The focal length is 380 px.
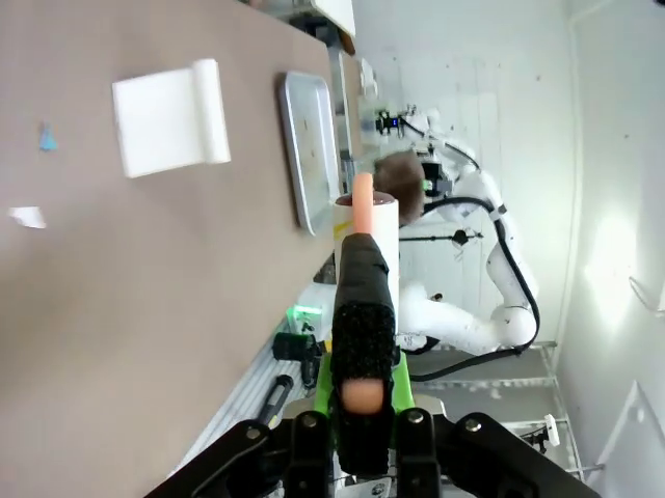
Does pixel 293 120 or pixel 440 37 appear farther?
pixel 440 37

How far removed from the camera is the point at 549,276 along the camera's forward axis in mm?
3609

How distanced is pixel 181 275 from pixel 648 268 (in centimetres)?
268.2

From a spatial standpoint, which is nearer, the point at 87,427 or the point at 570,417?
the point at 87,427

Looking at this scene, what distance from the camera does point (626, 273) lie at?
2196 mm

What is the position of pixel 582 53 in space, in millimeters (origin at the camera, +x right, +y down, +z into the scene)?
(2274, -1838, 2545)

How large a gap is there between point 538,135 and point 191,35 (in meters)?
3.620

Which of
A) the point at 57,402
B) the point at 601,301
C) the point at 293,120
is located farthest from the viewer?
the point at 601,301

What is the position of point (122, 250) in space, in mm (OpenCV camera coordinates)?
(-217, -5, 347)

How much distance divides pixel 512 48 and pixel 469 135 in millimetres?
1010

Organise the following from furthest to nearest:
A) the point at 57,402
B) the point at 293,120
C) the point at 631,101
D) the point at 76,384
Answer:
the point at 631,101, the point at 293,120, the point at 76,384, the point at 57,402

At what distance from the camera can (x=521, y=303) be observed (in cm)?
93.3

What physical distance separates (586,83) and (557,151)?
776 mm

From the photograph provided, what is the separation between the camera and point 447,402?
3.512 m

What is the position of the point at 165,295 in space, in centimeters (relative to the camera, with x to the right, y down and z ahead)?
(-19.6, 4.7, 41.3)

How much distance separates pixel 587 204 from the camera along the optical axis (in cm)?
296.1

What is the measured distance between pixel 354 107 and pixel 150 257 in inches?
78.11

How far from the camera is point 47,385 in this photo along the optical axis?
0.801 feet

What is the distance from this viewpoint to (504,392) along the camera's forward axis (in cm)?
344.9

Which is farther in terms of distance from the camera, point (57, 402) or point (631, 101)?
point (631, 101)

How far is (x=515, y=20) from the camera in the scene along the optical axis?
282.3 cm

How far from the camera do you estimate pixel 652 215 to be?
5.932 feet

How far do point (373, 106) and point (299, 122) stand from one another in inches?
60.97
